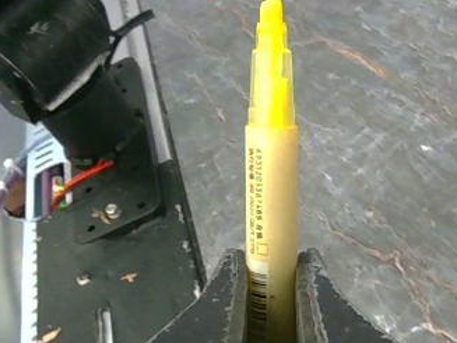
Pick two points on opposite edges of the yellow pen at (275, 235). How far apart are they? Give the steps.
Actual size ≈ 1.0 cm
Edge pixels: (246, 235), (296, 235)
Apparent size = 296 - 246 = 50 px
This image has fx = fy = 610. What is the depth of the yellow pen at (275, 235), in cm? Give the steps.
Distance = focal length · actual size / apparent size = 610 · 1.0 / 50 = 12.2 cm
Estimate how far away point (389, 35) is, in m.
0.463
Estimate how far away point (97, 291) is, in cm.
39.7
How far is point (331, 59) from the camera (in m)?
0.468
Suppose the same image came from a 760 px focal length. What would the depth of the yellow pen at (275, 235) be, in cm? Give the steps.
Distance = focal length · actual size / apparent size = 760 · 1.0 / 50 = 15.2 cm
